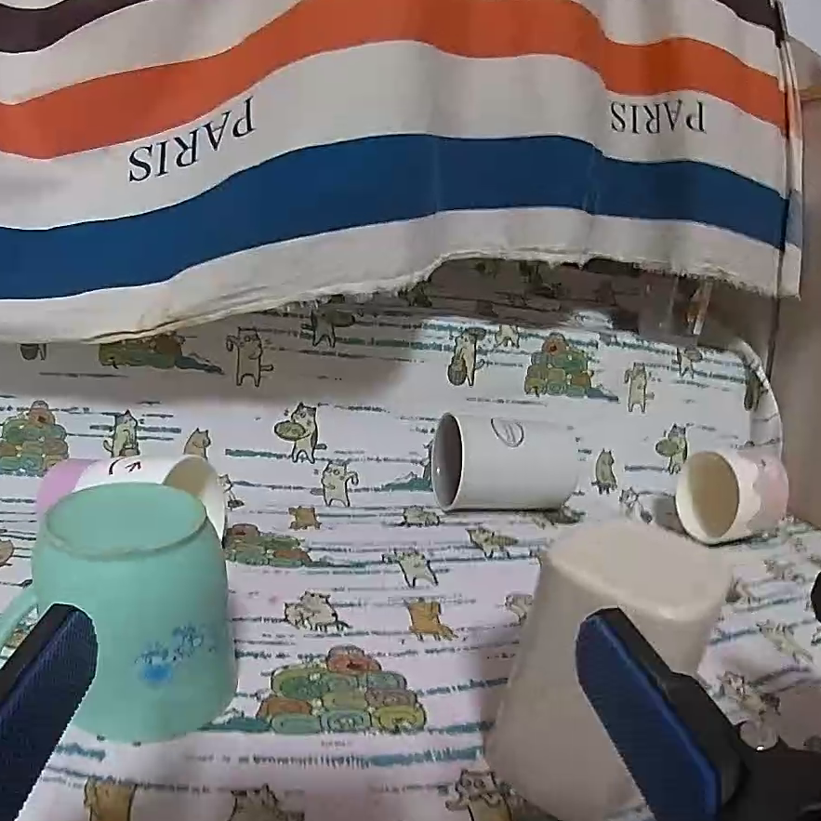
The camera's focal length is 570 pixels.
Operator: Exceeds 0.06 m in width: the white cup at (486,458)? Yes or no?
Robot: Yes
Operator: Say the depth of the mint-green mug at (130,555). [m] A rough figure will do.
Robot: About 0.20 m
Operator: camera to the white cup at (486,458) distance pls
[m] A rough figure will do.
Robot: About 0.43 m
